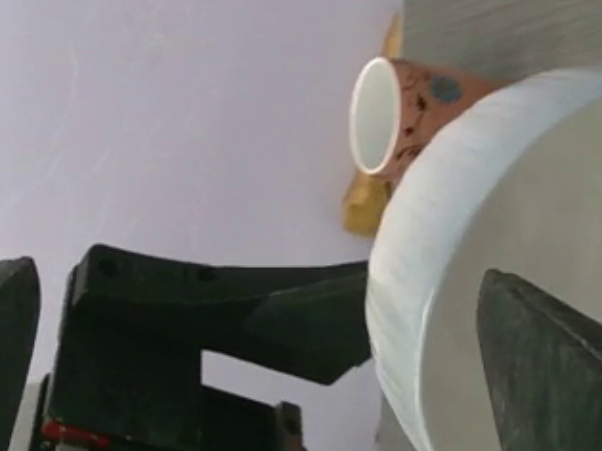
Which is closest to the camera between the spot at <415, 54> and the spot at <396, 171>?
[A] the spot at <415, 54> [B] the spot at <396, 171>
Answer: [B] the spot at <396, 171>
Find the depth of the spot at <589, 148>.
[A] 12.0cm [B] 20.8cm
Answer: [B] 20.8cm
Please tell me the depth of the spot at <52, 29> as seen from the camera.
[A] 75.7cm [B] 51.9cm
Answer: [A] 75.7cm
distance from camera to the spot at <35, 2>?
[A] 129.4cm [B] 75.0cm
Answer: [B] 75.0cm
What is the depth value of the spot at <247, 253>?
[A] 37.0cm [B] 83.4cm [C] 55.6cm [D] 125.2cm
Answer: [B] 83.4cm
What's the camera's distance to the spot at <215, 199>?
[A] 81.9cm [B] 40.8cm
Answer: [A] 81.9cm
